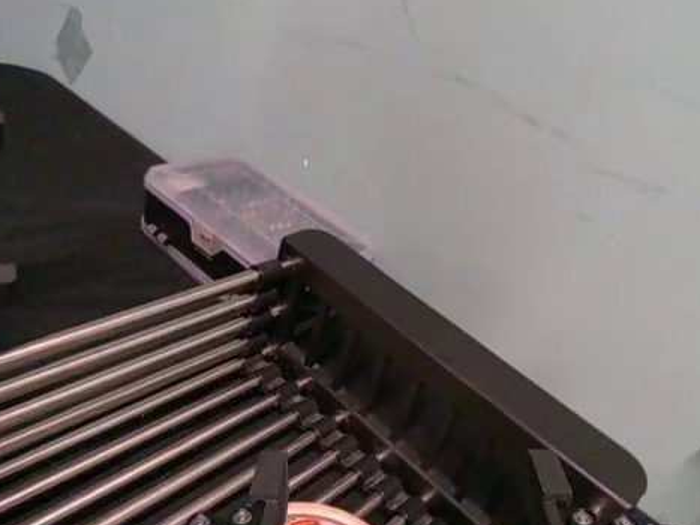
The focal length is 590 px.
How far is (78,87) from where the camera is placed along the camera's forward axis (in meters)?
0.680

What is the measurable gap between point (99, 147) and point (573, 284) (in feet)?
1.484

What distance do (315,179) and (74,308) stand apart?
0.626 feet

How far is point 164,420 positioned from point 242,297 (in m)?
0.074

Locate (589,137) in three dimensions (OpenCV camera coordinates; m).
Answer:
(0.127, -0.066, 0.307)

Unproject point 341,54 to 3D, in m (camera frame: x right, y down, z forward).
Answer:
(-0.006, -0.142, 0.411)

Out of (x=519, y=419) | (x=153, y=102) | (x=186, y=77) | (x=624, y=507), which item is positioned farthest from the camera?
(x=153, y=102)

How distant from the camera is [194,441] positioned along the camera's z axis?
293 mm

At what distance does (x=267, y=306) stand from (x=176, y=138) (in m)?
0.300

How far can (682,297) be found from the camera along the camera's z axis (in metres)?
0.294

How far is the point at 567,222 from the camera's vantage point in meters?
0.328

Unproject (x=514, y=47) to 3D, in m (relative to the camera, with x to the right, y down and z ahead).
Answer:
(0.091, -0.118, 0.325)

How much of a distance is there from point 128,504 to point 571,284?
0.255 metres

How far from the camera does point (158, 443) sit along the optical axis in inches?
11.75

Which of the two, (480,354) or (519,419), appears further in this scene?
(480,354)

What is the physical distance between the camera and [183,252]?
0.431m

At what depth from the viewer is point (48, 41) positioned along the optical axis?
69.9 cm

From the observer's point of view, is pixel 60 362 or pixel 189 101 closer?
pixel 60 362

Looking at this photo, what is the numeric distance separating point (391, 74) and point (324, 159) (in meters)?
0.089

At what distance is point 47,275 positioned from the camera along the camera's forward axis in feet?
1.309

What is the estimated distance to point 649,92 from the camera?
283 millimetres

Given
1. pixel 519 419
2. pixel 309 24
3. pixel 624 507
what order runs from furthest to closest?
pixel 309 24, pixel 519 419, pixel 624 507

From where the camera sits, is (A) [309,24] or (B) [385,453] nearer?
(B) [385,453]
